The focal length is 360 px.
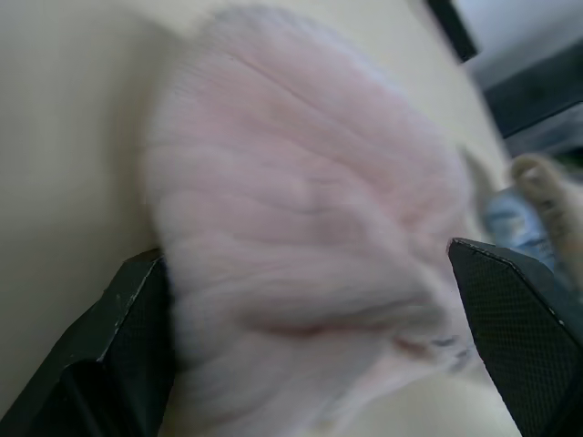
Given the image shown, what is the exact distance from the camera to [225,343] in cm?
7.1

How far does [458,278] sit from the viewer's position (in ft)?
0.308

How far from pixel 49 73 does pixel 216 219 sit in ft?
0.179

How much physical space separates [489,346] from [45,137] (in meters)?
0.110

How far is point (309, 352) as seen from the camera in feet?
0.261

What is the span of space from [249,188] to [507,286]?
59 mm

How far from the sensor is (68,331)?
6.1cm

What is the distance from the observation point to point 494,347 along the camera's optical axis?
7.8cm

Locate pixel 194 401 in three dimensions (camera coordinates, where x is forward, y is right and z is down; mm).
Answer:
(70, -19, 35)

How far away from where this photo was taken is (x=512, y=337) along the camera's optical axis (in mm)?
71

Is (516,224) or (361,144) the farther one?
(516,224)

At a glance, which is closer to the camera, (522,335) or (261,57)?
(522,335)

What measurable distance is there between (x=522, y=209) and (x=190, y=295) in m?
0.349

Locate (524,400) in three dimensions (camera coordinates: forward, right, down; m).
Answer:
(0.069, 0.045, 0.035)

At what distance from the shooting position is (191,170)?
7.7cm

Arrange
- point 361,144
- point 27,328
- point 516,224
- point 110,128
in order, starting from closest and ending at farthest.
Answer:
point 27,328, point 110,128, point 361,144, point 516,224

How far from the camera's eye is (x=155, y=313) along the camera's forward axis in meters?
0.070

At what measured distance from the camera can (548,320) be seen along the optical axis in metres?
0.063

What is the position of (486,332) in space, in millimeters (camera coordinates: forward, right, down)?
(80, 44, 25)

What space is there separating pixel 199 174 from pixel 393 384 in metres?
0.081

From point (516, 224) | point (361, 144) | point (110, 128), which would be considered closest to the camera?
point (110, 128)

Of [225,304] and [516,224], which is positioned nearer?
[225,304]
